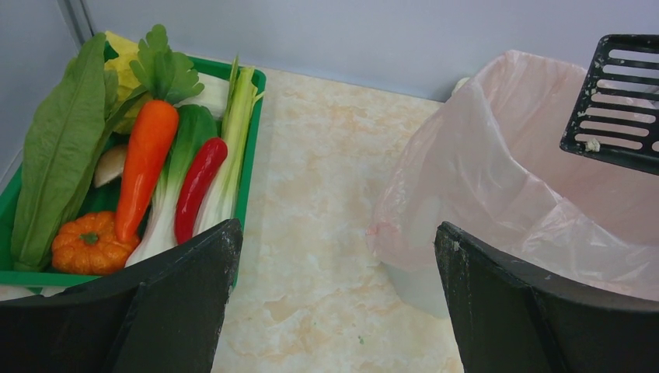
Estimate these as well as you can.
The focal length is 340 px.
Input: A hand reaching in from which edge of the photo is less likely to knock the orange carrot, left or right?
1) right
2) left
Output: 1) right
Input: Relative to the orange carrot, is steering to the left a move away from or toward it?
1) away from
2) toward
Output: 2) toward
